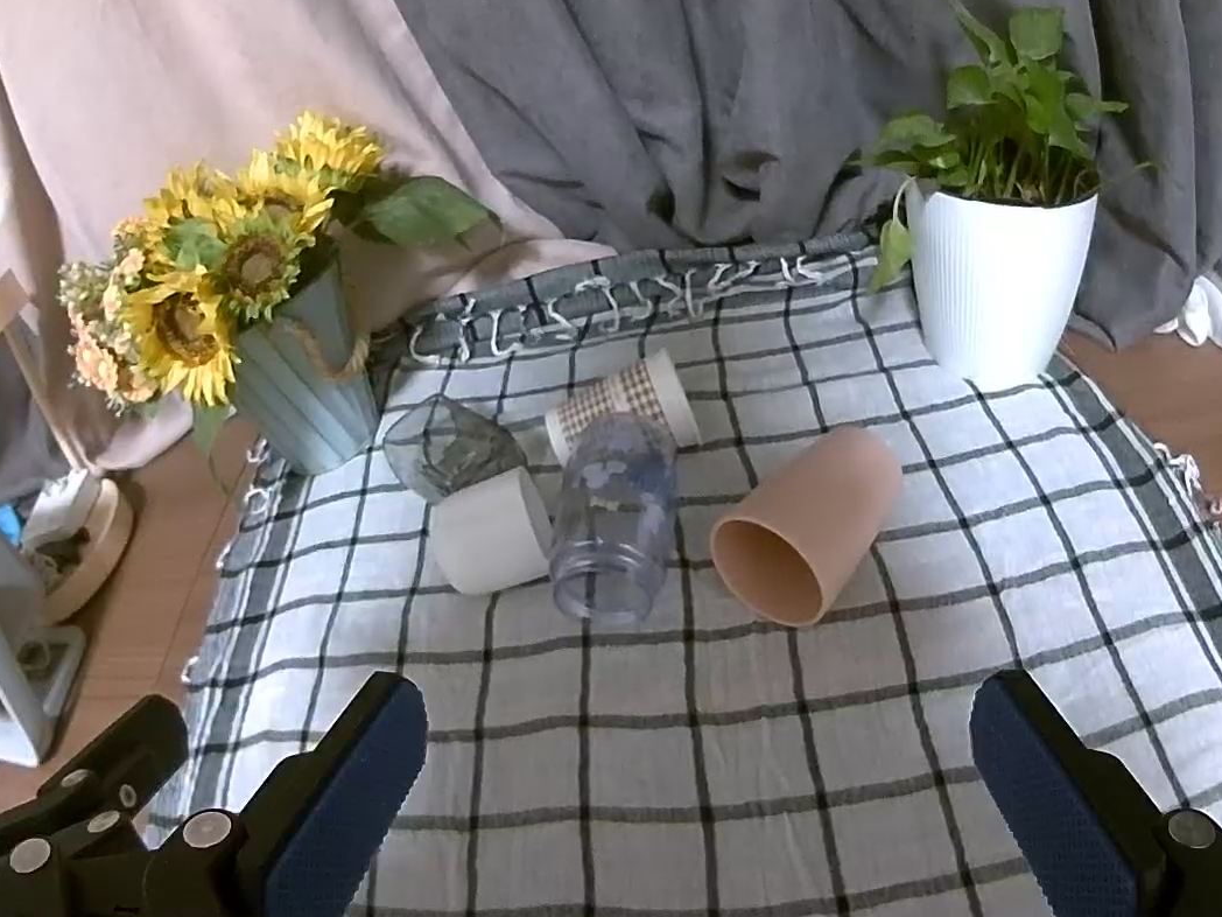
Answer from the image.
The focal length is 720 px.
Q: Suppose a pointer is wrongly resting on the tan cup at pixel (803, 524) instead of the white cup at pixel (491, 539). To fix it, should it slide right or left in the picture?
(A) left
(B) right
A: (A) left
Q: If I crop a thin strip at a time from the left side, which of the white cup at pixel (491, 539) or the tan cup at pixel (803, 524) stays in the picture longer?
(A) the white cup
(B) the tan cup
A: (B) the tan cup
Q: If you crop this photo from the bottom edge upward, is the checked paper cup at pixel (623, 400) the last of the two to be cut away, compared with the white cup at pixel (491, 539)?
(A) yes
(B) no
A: (A) yes
